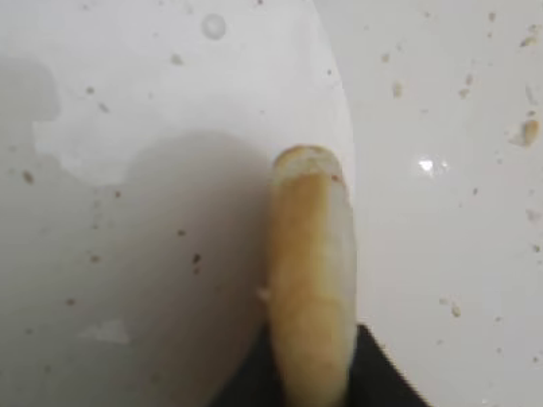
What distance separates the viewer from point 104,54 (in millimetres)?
151

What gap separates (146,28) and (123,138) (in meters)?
0.025

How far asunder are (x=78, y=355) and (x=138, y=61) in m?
0.070

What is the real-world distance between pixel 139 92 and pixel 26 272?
0.157ft

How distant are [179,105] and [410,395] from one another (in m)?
0.095

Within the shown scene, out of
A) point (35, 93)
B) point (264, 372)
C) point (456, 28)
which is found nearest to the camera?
point (264, 372)

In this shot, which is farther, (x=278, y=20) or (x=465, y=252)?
(x=465, y=252)

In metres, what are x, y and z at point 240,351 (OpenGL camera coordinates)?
(-0.008, -0.039, -0.173)

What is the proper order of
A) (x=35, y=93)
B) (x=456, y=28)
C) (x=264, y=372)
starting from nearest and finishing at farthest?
(x=264, y=372) < (x=35, y=93) < (x=456, y=28)

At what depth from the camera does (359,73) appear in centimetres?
17.4

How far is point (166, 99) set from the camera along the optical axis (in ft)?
0.515

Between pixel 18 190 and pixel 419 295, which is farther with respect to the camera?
pixel 419 295

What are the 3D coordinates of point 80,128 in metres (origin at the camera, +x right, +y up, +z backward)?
(-0.042, 0.017, -0.151)

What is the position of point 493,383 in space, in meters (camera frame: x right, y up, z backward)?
(0.071, -0.058, -0.208)

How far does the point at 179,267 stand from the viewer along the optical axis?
16.4 cm

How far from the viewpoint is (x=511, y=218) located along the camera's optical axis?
201 millimetres

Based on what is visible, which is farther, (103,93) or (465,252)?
(465,252)

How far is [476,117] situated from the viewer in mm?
190

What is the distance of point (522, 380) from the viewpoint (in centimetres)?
21.3

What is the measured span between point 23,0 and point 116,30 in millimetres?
19

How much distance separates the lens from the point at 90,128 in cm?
15.2

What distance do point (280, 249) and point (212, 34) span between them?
0.076 m

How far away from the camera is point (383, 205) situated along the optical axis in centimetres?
18.3
